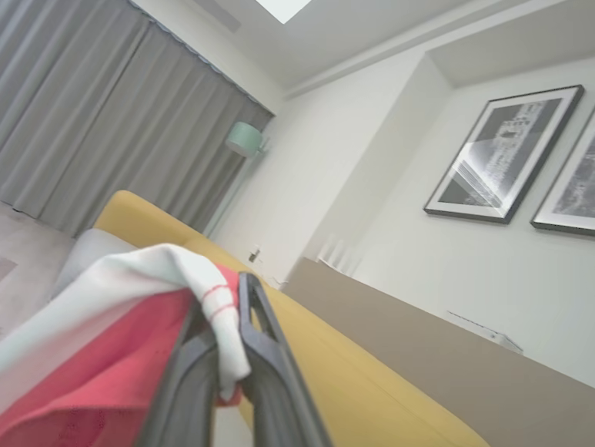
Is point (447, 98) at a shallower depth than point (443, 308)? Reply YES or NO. NO
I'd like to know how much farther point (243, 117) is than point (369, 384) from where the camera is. roughly 9.8 ft
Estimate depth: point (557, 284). roughly 4.3 ft
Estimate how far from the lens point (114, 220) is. roughly 8.5 ft
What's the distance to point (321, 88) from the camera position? roughly 11.1 ft
